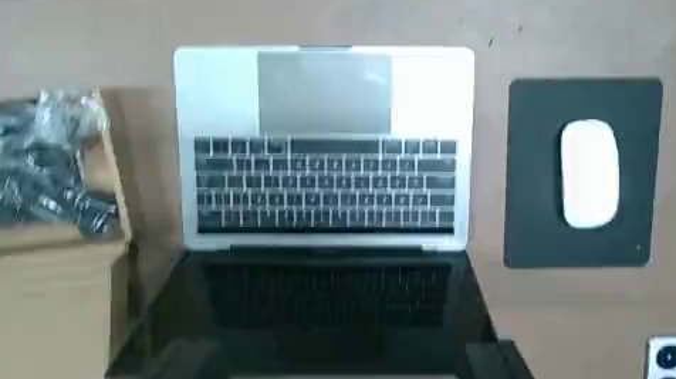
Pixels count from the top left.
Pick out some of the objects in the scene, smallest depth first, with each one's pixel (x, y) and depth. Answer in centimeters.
1. white computer mouse: [590, 158], 56.2 cm
2. silver laptop: [280, 146], 57.3 cm
3. dark gray mouse pad: [537, 234], 60.0 cm

